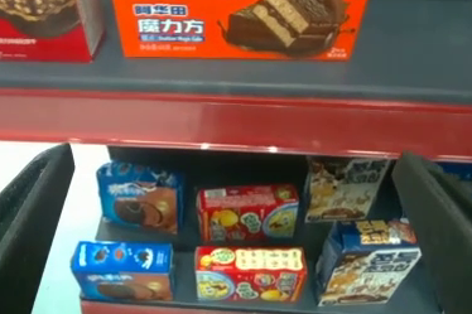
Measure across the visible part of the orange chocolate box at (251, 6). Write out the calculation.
Real size ≈ 16.6 cm
Edges: (115, 6), (365, 6)
Size in pixels = 365 - 115 = 250 px
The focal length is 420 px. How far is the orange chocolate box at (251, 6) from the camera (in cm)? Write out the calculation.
Depth = focal length * real size / size in pixels = 420 * 16.6 / 250 = 27.9 cm
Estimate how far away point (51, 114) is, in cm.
30.4
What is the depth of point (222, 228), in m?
0.63
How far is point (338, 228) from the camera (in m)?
0.51
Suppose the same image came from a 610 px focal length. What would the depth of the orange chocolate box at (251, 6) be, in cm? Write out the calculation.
Depth = focal length * real size / size in pixels = 610 * 16.6 / 250 = 40.5 cm
